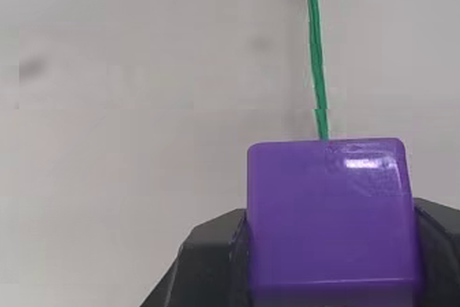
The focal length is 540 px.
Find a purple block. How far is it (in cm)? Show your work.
Location: (331, 205)
Endpoints: (251, 245), (415, 239)
Size in pixels = √((415 - 251)² + (245 - 239)²) = 164 px
Real size ≈ 2.6 cm
Distance from the camera = focal length × real size / size in pixels = 540 × 2.6 / 164 = 8.6 cm
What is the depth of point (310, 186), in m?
0.092
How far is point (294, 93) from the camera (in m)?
0.145
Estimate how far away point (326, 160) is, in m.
0.094
